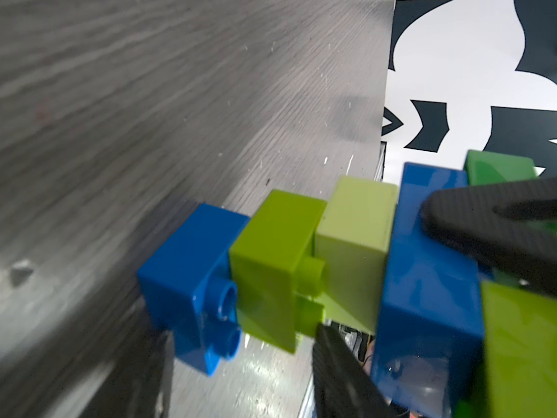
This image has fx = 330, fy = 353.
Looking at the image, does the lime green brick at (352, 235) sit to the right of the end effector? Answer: yes
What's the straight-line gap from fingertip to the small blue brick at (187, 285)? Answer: Close to 33 millimetres.
